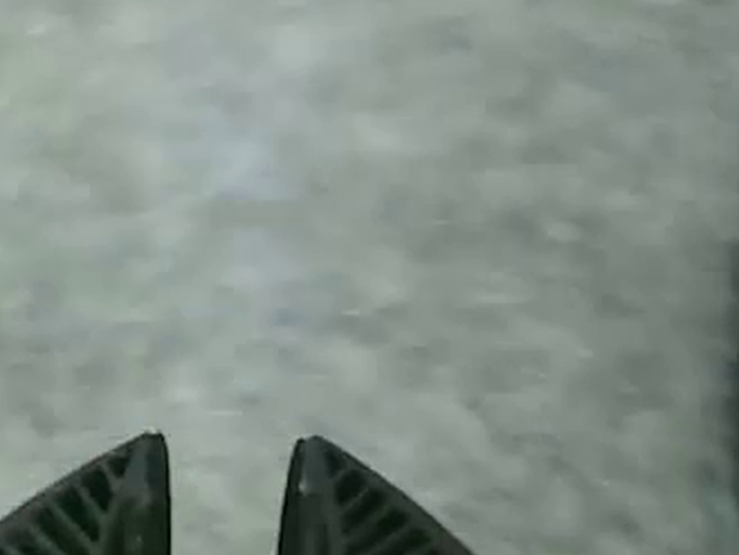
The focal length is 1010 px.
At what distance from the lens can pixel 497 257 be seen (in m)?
0.214

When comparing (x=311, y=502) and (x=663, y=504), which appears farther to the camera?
(x=663, y=504)

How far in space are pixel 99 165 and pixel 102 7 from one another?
34 millimetres

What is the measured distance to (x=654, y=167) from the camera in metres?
0.219

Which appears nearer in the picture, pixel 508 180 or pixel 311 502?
pixel 311 502

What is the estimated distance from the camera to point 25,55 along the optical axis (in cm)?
20.9

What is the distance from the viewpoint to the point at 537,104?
0.218m

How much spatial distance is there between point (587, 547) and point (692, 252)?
64mm

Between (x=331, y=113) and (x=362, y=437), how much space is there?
6.8cm

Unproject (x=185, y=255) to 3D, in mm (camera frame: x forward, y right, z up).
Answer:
(208, -38, 5)

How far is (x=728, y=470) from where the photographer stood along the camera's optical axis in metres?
0.215

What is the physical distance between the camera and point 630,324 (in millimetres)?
215

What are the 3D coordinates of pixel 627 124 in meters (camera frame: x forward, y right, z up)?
(0.219, 0.053, 0.032)

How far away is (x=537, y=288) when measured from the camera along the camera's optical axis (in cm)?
21.4

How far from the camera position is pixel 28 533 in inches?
3.99

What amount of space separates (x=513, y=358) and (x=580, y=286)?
20mm

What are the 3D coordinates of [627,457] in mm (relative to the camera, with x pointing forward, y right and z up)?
(213, 52, -37)

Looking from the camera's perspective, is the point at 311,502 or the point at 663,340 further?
the point at 663,340

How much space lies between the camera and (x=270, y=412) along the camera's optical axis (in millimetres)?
207

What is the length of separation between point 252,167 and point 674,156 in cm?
8.7

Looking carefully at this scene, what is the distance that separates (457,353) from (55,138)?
95mm
